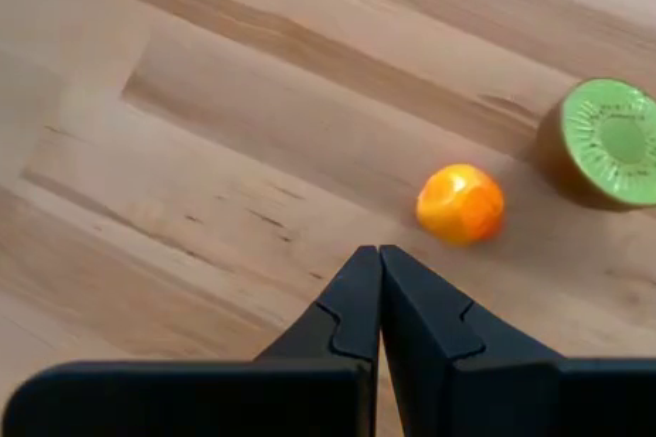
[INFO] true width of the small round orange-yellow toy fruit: 3.1 centimetres
